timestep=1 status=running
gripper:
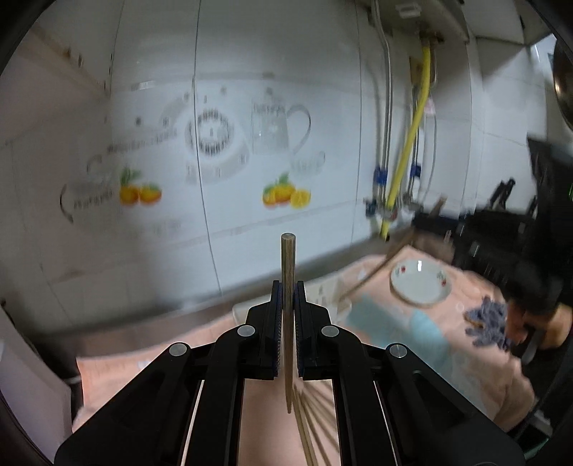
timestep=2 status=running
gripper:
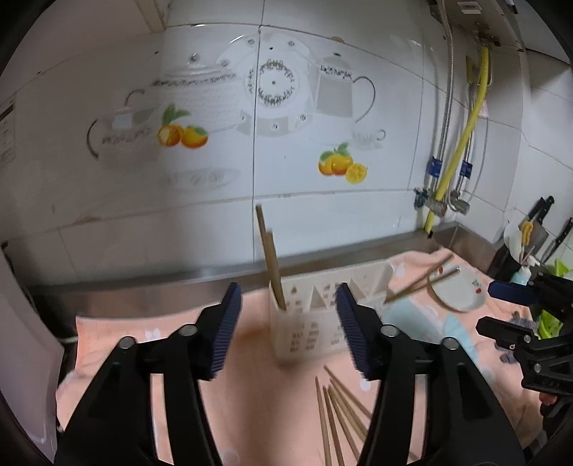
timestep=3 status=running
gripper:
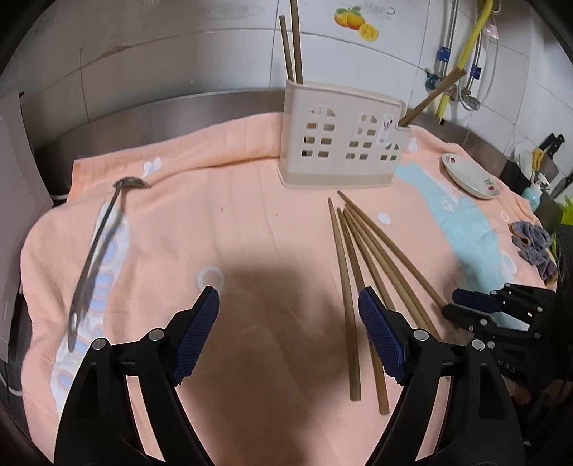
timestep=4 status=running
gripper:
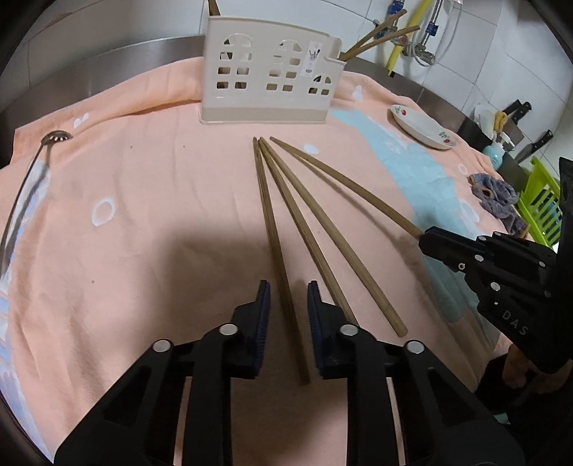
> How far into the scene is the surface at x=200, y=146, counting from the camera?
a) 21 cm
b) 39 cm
a
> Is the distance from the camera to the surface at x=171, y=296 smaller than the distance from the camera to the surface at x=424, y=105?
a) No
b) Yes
b
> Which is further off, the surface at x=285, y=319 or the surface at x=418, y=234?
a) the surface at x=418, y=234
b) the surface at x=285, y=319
a
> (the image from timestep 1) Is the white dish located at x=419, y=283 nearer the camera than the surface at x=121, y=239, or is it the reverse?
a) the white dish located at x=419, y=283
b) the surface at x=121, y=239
b
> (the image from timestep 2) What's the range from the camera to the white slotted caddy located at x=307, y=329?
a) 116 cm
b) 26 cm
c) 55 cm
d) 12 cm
b
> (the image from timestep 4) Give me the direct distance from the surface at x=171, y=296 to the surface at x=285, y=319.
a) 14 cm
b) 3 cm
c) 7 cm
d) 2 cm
c
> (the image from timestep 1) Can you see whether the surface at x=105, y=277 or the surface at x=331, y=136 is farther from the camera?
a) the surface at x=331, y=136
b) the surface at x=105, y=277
a
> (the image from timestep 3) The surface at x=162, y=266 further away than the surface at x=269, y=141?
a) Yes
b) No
b
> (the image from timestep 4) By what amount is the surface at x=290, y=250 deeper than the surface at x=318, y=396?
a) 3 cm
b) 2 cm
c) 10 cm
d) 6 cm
d
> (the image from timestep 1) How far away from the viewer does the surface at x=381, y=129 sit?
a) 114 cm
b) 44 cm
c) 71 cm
b
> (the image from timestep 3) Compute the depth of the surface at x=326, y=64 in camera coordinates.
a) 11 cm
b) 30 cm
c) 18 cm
b
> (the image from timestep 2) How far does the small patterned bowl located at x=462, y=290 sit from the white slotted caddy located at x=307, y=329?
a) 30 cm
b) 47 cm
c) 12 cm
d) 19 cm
b
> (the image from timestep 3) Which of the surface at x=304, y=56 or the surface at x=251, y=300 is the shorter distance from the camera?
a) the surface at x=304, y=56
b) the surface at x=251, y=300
b
